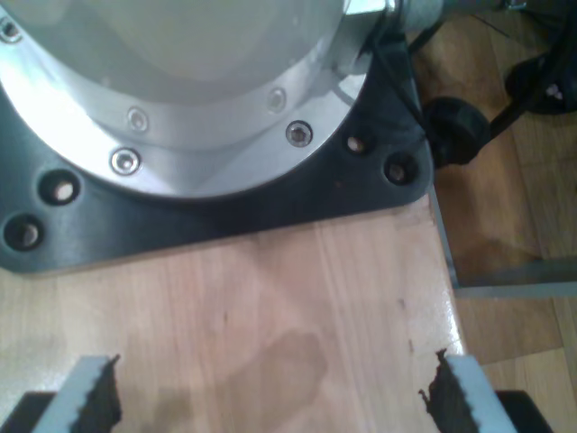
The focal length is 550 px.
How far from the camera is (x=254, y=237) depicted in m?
0.187

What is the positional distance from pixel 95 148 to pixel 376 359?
11.2 cm

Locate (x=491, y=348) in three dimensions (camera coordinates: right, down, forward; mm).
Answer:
(347, 220, 952)

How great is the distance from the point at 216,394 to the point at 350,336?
48mm

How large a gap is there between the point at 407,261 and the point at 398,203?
0.021 metres

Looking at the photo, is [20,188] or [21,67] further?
[20,188]

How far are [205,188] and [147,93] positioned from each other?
0.218 feet

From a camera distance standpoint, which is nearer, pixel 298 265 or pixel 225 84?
pixel 225 84

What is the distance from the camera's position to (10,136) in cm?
17.4

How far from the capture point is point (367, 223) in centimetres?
19.2

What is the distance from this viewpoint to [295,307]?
185mm

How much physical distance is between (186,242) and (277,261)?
3.2 cm

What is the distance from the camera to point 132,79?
9.2cm

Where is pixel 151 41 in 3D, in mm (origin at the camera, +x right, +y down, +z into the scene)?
(-20, -26, 80)

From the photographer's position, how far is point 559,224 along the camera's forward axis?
41.71 inches

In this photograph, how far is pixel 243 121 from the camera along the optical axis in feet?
0.388

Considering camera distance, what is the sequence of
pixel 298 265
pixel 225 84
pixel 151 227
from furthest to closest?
1. pixel 298 265
2. pixel 151 227
3. pixel 225 84

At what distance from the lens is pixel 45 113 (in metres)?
0.164

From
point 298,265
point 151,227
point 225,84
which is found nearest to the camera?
point 225,84

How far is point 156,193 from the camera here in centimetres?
16.2

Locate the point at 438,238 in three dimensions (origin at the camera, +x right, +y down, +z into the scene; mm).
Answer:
(53, 6, 195)

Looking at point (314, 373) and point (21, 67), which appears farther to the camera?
point (314, 373)
